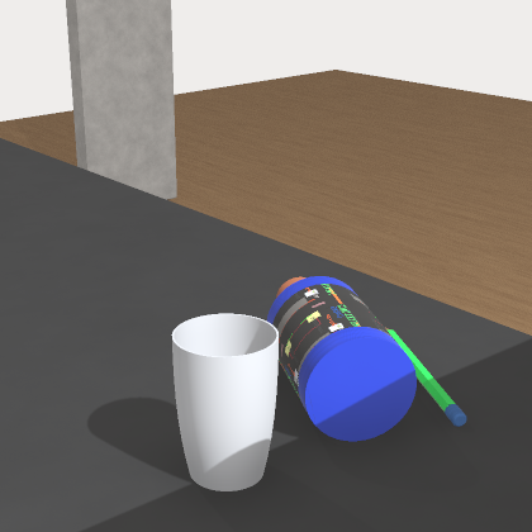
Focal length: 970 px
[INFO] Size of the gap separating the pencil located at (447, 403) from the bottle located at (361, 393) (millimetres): 30
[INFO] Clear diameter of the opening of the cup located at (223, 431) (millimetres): 50
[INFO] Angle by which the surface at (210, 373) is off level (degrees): 90
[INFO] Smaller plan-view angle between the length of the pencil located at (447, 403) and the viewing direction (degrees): 13
